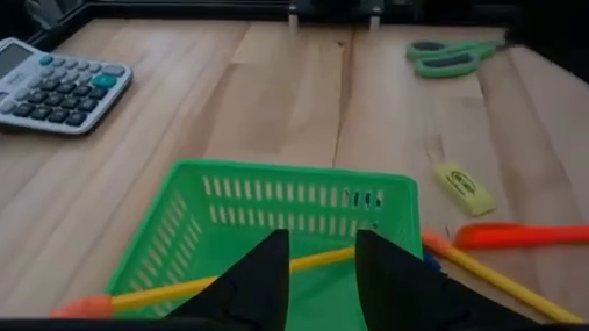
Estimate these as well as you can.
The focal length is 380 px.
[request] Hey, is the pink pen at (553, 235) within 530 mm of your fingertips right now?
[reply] Yes.
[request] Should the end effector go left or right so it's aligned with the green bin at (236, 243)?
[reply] left
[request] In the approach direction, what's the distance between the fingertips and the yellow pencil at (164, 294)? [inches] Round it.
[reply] 2
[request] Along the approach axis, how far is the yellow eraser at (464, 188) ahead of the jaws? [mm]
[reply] 166
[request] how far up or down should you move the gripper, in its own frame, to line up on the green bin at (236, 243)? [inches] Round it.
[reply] 3 down
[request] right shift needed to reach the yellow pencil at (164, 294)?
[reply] No.
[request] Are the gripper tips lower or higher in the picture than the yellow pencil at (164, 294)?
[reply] Higher.
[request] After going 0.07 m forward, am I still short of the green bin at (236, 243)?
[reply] Yes.
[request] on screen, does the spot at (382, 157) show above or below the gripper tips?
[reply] Above.
